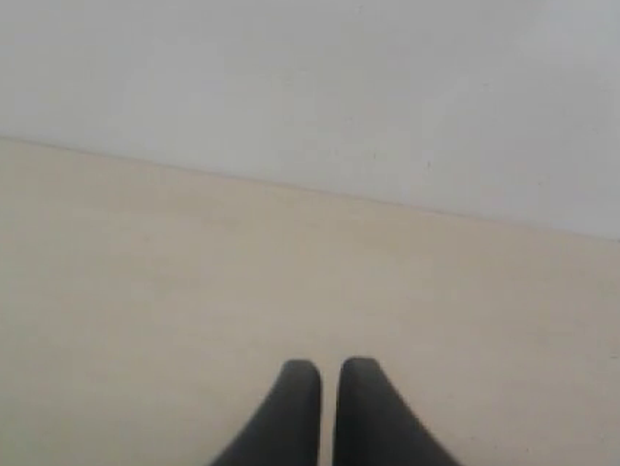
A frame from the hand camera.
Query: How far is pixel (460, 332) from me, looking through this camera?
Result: About 0.531 m.
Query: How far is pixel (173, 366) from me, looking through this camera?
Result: About 0.428 m.
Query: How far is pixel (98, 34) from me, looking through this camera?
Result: About 0.607 m.
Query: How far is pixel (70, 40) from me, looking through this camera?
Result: About 0.609 m.
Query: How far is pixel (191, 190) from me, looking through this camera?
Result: About 0.640 m.
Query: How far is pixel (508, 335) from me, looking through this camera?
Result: About 0.546 m.
